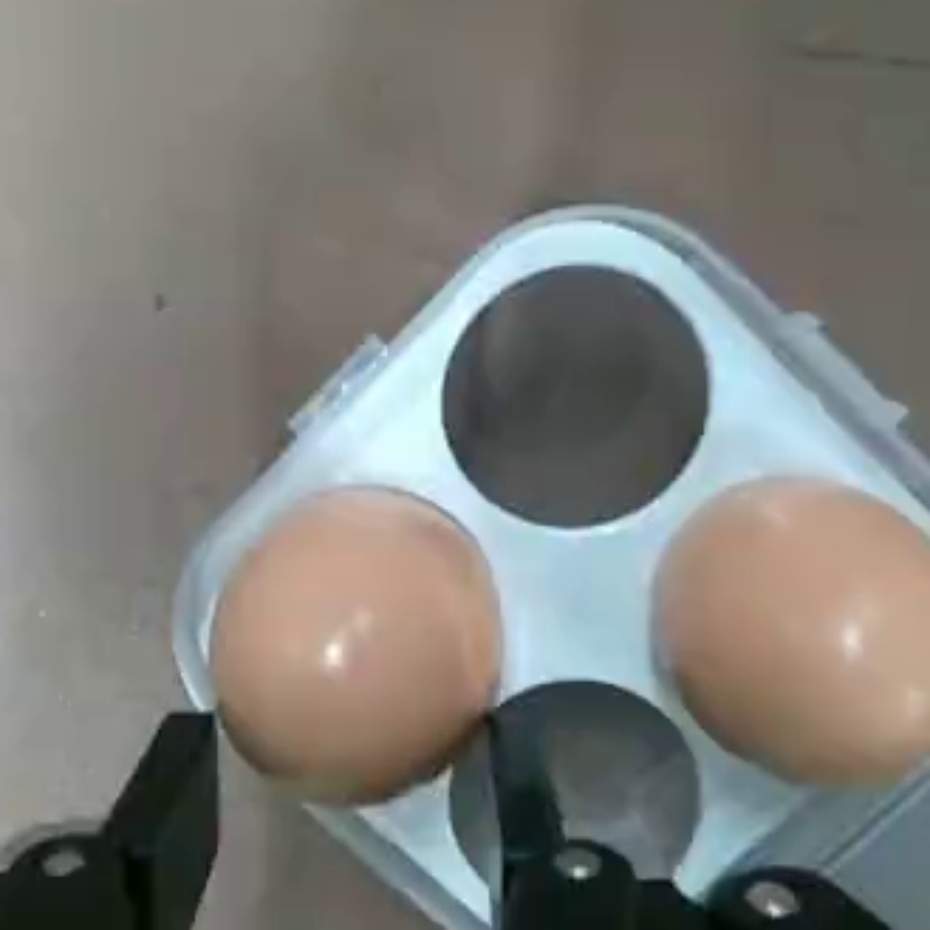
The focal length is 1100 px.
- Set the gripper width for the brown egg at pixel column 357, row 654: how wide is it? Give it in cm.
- 3.9 cm
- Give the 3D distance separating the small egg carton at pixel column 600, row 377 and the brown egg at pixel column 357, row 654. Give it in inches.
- 3.0 in
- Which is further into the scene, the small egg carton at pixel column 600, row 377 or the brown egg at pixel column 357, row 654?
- the small egg carton
